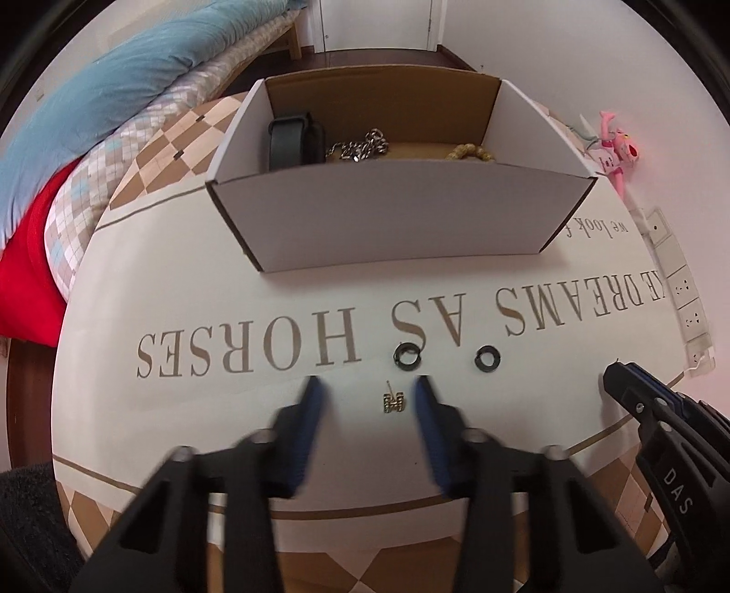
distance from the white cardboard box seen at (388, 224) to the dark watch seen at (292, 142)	7.8 cm
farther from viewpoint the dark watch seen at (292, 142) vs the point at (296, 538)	the dark watch seen at (292, 142)
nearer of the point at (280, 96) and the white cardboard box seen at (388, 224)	the white cardboard box seen at (388, 224)
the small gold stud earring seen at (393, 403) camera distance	12.8 cm
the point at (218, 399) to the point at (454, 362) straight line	12.5 cm
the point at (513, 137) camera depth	15.5 cm
